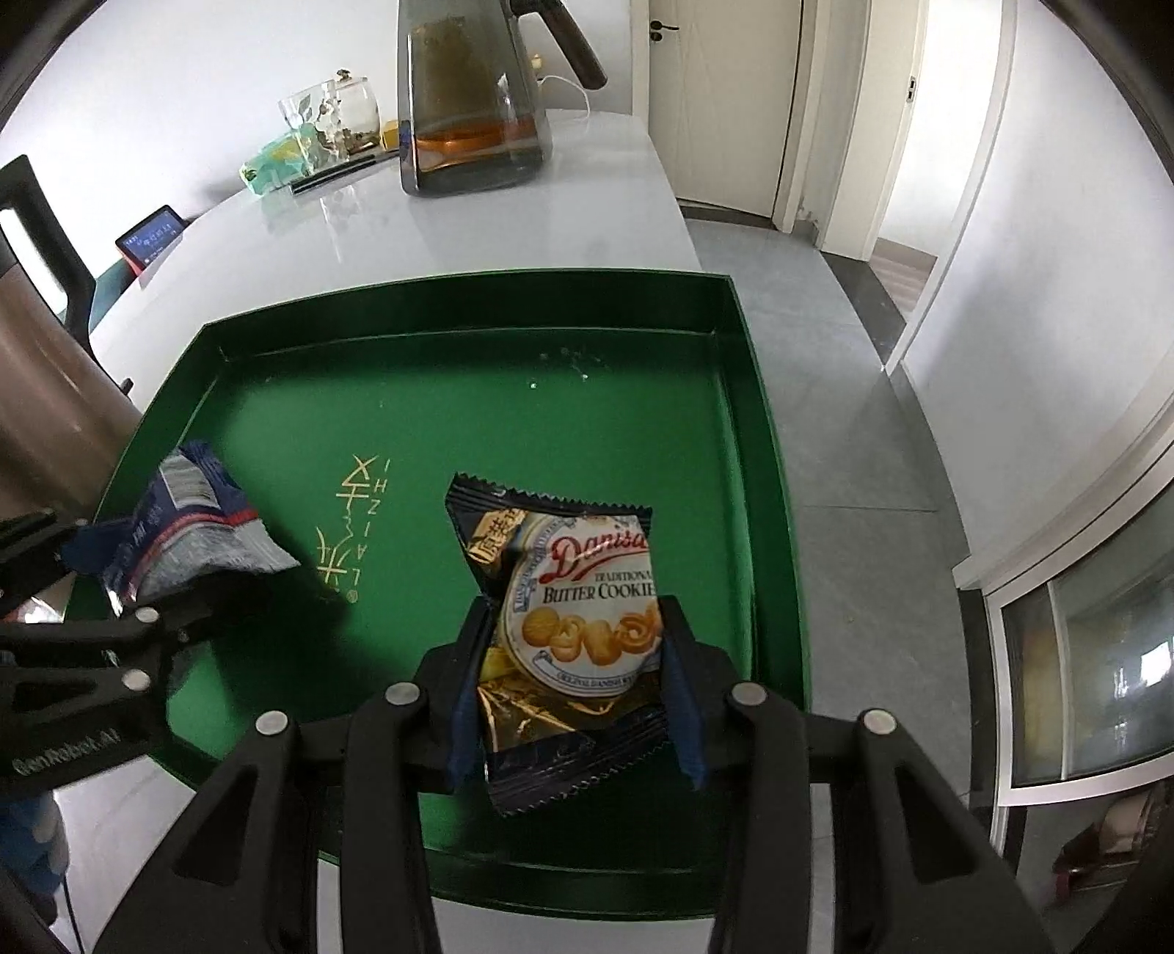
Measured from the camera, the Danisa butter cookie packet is 9 centimetres away.
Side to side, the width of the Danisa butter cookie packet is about 4 centimetres.
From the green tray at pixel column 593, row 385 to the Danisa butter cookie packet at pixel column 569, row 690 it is 13 centimetres.
